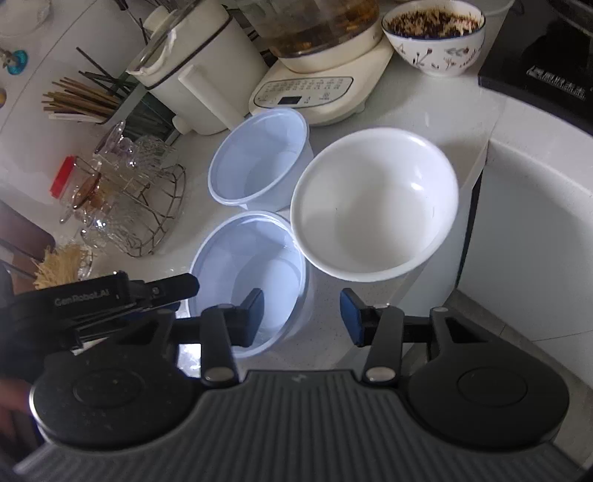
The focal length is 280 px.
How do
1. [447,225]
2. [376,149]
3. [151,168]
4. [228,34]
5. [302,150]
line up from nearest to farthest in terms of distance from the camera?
[447,225] → [376,149] → [302,150] → [228,34] → [151,168]

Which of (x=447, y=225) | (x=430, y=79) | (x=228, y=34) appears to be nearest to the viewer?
(x=447, y=225)

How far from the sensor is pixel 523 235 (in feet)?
0.958

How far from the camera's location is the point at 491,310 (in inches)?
28.41

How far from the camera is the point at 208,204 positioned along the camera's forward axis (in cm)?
33.9

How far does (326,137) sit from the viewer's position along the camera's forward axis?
0.289 meters

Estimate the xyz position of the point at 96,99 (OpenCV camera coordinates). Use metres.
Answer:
(-0.378, -0.241, 0.359)

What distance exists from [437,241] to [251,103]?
0.951ft

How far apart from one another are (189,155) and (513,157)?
0.451m

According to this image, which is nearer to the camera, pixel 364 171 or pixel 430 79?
pixel 364 171

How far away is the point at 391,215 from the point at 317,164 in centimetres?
7.3

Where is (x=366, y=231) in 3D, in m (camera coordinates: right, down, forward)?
(0.054, 0.002, 0.223)

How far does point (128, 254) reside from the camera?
396mm

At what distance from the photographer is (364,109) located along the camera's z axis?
27.6 cm

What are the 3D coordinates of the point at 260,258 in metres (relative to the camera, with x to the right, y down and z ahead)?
(-0.038, 0.027, 0.253)

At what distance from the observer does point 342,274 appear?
161 millimetres

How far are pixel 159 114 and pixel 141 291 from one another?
1.364 feet

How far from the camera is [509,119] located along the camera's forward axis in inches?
7.62

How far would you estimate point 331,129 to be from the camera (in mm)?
290

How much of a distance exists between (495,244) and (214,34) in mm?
536

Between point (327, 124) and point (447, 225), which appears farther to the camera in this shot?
point (327, 124)

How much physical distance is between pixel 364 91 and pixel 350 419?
28.1 centimetres

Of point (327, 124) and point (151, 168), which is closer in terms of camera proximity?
point (327, 124)
